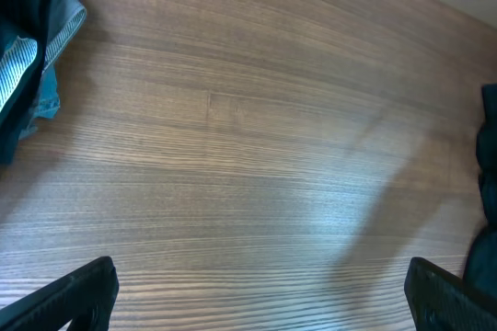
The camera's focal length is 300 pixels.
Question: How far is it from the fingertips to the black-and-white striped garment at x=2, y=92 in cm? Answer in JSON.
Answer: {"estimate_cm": 25.5}

